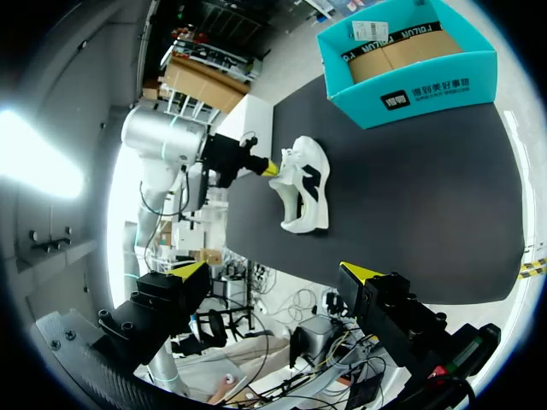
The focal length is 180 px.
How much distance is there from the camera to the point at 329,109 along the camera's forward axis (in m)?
0.51

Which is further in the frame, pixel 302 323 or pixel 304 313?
pixel 304 313

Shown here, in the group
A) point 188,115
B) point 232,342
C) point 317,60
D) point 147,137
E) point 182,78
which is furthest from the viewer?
point 188,115

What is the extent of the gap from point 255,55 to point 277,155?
377.2 centimetres

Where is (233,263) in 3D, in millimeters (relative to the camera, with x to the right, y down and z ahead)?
(-552, 829, 2281)

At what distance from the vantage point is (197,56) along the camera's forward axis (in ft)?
7.58

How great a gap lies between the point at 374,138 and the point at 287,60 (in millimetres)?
2774

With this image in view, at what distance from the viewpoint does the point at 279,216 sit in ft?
2.09

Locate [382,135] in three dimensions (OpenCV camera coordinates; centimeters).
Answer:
(26.1, -16.1, 36.3)

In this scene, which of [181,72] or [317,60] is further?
[181,72]

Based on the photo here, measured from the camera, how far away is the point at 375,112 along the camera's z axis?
32.2 cm

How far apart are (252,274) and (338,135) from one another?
1.98 m

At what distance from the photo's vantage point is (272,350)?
1106 millimetres

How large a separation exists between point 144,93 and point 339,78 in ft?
17.76

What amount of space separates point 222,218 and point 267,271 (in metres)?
1.59

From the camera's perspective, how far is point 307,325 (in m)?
0.99

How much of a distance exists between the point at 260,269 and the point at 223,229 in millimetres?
1332

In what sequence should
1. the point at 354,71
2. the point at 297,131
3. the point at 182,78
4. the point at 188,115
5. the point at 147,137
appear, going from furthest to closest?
1. the point at 188,115
2. the point at 182,78
3. the point at 297,131
4. the point at 354,71
5. the point at 147,137

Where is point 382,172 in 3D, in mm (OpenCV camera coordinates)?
(247, -68, 361)

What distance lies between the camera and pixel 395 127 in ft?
1.09

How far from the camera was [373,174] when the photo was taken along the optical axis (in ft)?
1.24

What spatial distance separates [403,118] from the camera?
31.0cm

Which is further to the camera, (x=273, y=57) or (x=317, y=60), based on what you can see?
(x=273, y=57)
